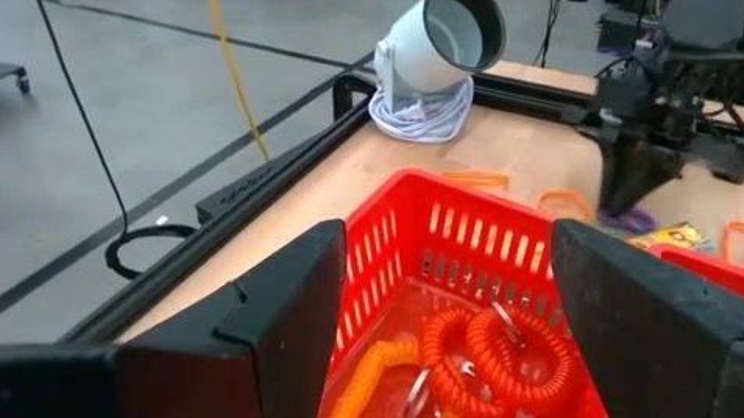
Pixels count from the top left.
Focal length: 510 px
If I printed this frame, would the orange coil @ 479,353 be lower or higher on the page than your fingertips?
lower
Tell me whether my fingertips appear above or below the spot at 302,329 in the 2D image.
above
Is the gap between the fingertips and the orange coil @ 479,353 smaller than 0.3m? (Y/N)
Y
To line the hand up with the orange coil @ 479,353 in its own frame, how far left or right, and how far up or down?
right: 0.019m, down: 0.083m
